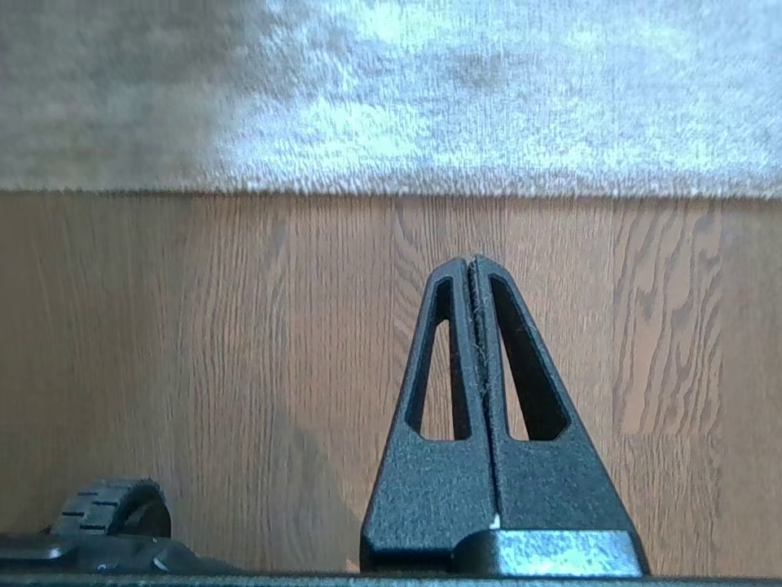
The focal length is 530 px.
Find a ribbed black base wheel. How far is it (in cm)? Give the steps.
Pixel: (118, 506)
Edge pixels: (64, 505), (166, 508)
Span in the image = √((166 − 64)² + (508 − 505)²) = 102 px
Physical span ≈ 9.7 cm
Distance = focal length × physical span / span in the image = 530 × 9.7 / 102 = 50.4 cm
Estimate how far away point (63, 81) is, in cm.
60.4
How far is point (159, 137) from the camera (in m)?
0.601
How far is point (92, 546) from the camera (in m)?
0.422
